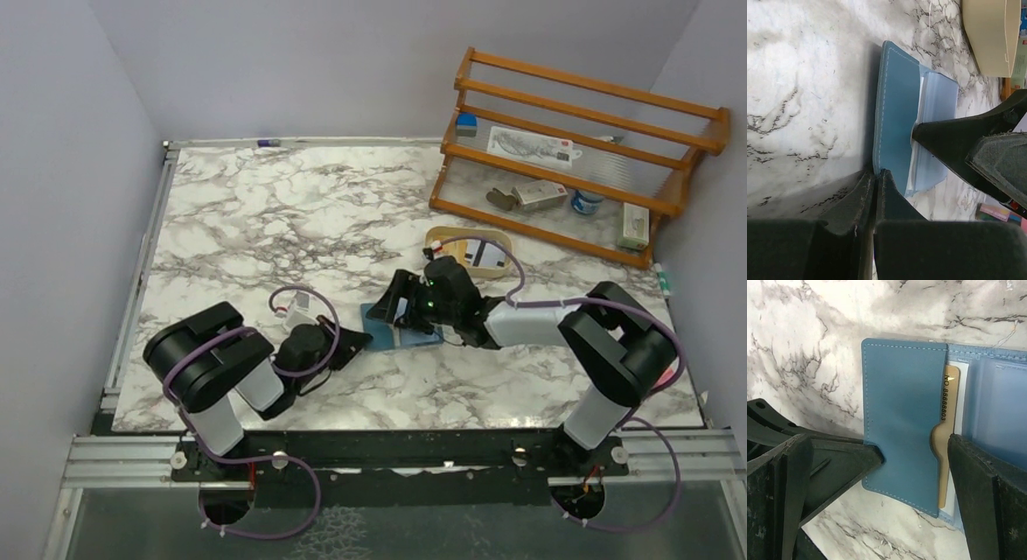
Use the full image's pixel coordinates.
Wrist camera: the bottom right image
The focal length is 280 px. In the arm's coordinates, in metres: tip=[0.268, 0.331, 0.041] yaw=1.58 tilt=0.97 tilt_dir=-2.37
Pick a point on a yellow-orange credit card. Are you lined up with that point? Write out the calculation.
Yellow-orange credit card: at (948, 397)
Where the gripper would land if lowered straight down: (911, 429)
Offset right in the image ≈ 0.023 m
Offset up in the image ≈ 0.023 m
Image right, in the arm's axes = (cos(yaw), sin(yaw)) = (cos(1.58), sin(1.58)) = (-0.009, 1.000)
Image up, in the arm's axes = (-sin(yaw), cos(yaw)) = (-1.000, -0.009)
Move = offset right × image right + offset up × image up = 0.023 × (-0.009, 1.000) + 0.023 × (-1.000, -0.009) = (-0.023, 0.023) m
Target = tip + move = (0.268, 0.331) + (-0.023, 0.023) = (0.245, 0.354) m
Length of the move = √((-0.023)² + 0.023²) = 0.033 m
Lined up (within 0.02 m)? 0.033 ≥ 0.02, so no
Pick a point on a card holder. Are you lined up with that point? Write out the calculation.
Card holder: at (902, 416)
Where the gripper would land if lowered straight down: (911, 429)
Offset right in the image ≈ -0.008 m
Offset up in the image ≈ 0.007 m
Image right, in the arm's axes = (cos(yaw), sin(yaw)) = (cos(1.58), sin(1.58)) = (-0.009, 1.000)
Image up, in the arm's axes = (-sin(yaw), cos(yaw)) = (-1.000, -0.009)
Move = offset right × image right + offset up × image up = -0.008 × (-0.009, 1.000) + 0.007 × (-1.000, -0.009) = (-0.007, -0.008) m
Target = tip + move = (0.268, 0.331) + (-0.007, -0.008) = (0.261, 0.323) m
Length of the move = √((-0.007)² + (-0.008)²) = 0.011 m
Lined up (within 0.02 m)? 0.011 < 0.02, so yes
